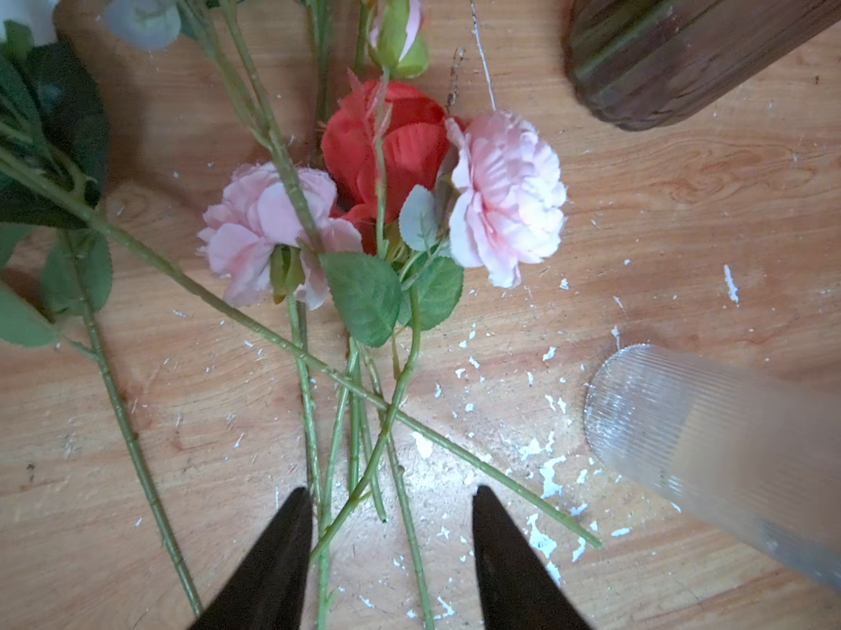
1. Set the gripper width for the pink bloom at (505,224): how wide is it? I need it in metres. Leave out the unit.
0.05
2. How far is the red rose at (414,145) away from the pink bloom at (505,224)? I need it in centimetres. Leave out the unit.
5
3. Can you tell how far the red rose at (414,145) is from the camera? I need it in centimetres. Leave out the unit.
16
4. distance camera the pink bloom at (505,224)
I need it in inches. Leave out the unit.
6
